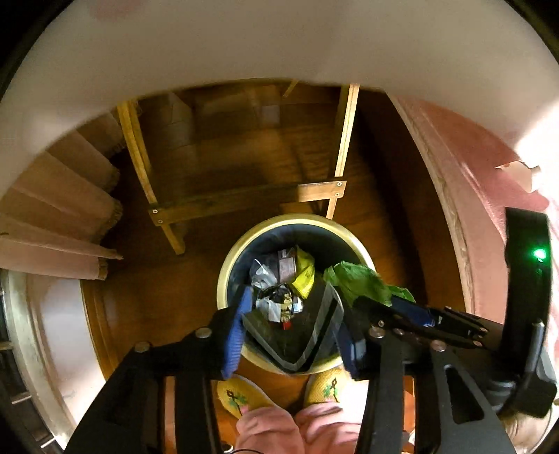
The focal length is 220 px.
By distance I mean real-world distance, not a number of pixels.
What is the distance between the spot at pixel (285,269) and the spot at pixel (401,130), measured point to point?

approx 0.397 metres

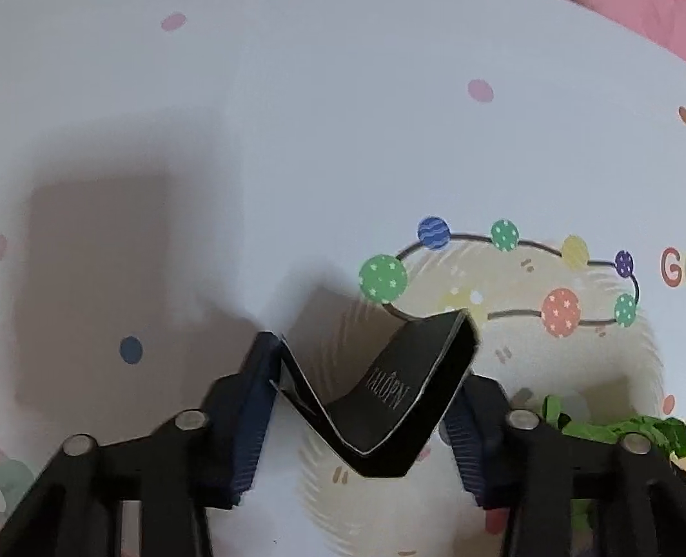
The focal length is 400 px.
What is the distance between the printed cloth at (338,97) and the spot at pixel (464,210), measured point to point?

approx 0.065 metres

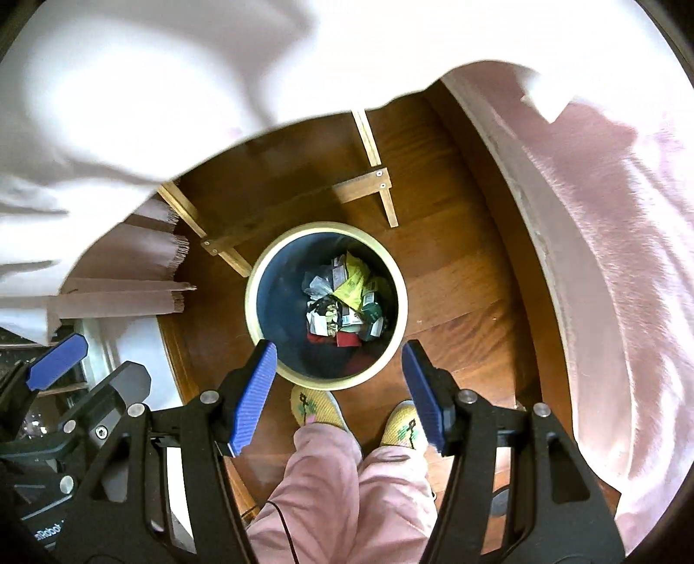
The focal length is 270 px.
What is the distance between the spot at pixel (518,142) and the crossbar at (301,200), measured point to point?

approx 0.361 metres

